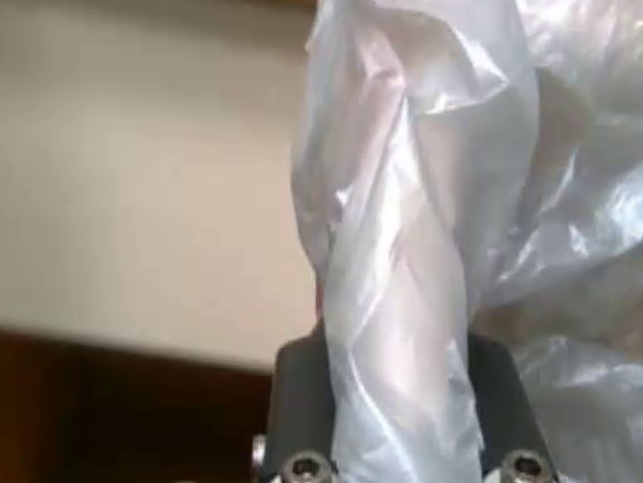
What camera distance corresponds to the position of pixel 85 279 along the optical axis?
1.133 ft

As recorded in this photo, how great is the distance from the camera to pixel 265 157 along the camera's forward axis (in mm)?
328

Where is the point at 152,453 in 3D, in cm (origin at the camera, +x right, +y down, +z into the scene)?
(-17.7, 16.6, 64.8)

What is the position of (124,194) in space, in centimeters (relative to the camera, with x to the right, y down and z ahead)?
(-10.3, -1.8, 33.4)

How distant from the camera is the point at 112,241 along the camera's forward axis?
340mm

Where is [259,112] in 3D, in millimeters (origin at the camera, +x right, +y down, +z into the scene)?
(-31, -48, 323)

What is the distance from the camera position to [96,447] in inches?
25.15

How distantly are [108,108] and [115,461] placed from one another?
389mm

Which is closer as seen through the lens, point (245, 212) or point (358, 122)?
point (358, 122)

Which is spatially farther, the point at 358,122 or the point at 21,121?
the point at 21,121

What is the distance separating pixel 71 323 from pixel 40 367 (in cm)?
22.7

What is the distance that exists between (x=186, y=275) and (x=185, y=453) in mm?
355

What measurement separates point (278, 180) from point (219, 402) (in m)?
0.430

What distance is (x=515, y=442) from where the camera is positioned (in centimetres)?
10.6

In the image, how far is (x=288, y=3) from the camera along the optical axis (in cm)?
30.3

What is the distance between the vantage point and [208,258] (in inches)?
13.51

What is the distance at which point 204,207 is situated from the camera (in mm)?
336

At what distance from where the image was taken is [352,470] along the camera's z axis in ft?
0.330

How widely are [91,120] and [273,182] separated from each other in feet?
0.311

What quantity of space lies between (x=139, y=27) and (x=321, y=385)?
9.20 inches

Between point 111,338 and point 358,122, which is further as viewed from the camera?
point 111,338
